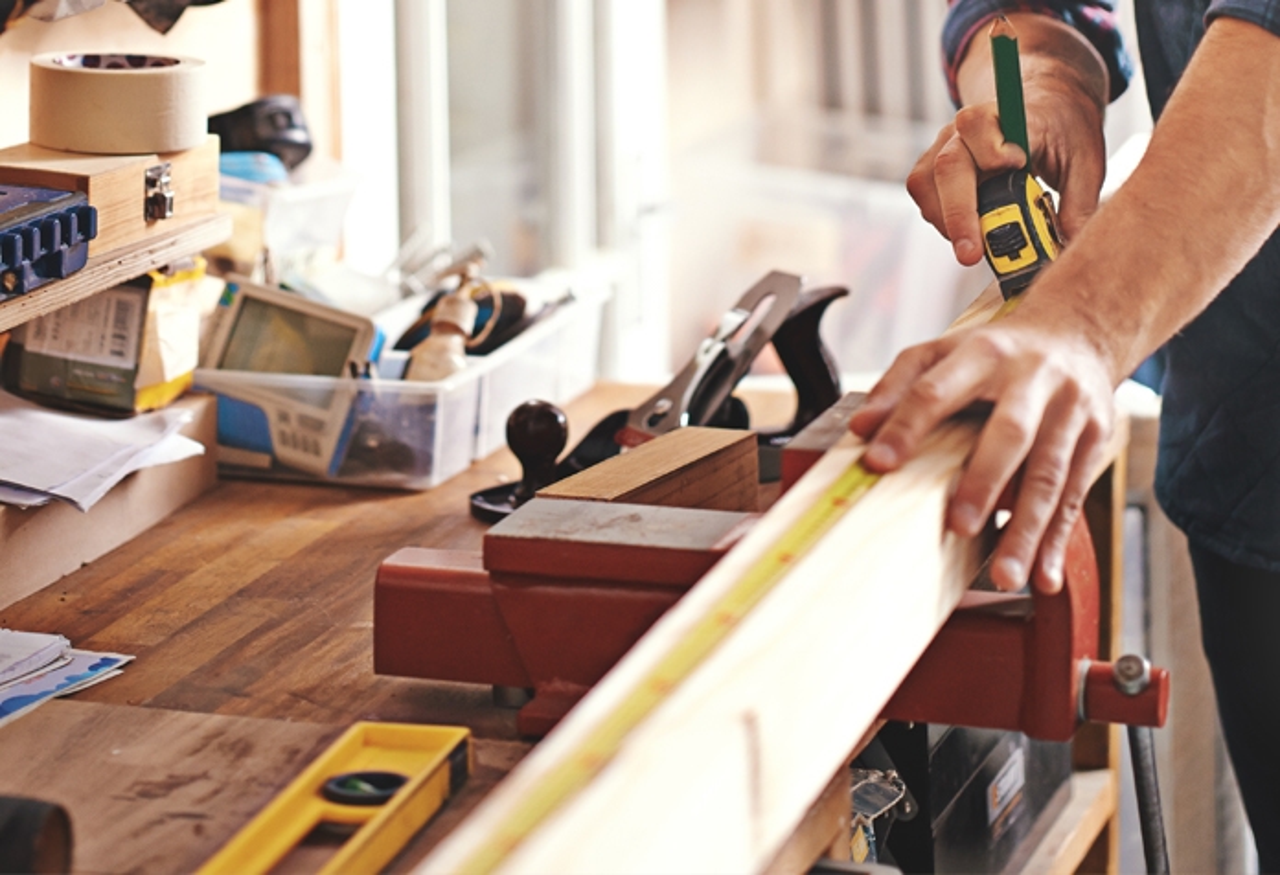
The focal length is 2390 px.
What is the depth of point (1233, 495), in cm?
190.9
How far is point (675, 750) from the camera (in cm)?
109.5
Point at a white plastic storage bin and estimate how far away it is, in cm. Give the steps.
Pixel: (401, 409)
Edge pixels: (221, 449), (596, 364)
Apparent size = √((596 − 221)² + (449 − 364)²) = 385 px
Real size ≈ 32.1 cm
Distance from the camera = focal length × real size / apparent size = 2390 × 32.1 / 385 = 199.3 cm
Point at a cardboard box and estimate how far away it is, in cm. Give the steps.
Pixel: (114, 346)
Edge pixels: (6, 381), (199, 317)
Apparent size = √((199 − 6)² + (381 − 317)²) = 203 px
Real size ≈ 16.1 cm
Distance from the camera = focal length × real size / apparent size = 2390 × 16.1 / 203 = 189.6 cm
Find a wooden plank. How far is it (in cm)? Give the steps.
Pixel: (674, 473)
Edge pixels: (537, 493), (758, 464)
Apparent size = √((758 − 537)² + (493 − 464)²) = 223 px
Real size ≈ 14.7 cm
Distance from the camera = focal length × real size / apparent size = 2390 × 14.7 / 223 = 157.5 cm
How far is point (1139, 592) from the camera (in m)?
2.606
